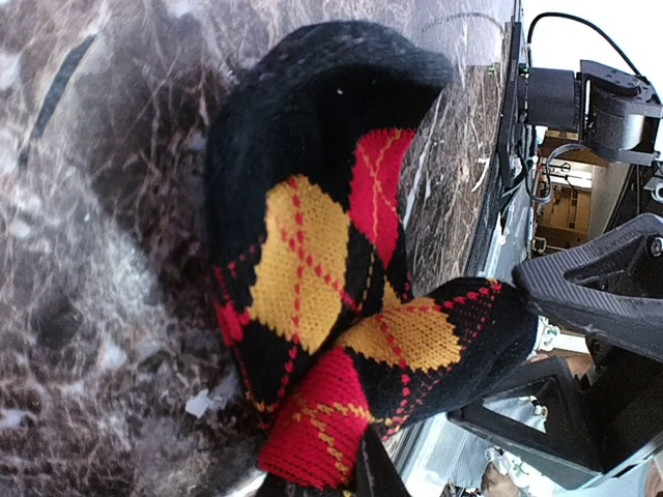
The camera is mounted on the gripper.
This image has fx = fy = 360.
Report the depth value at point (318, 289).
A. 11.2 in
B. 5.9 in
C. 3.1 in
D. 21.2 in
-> C.
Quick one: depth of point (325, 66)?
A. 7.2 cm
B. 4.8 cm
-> A.
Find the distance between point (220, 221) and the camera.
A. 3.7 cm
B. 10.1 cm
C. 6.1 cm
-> C.
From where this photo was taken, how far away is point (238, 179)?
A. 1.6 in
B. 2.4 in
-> B.
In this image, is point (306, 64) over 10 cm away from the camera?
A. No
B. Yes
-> A.
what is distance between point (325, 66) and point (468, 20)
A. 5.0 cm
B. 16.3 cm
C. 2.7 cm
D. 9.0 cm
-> B.
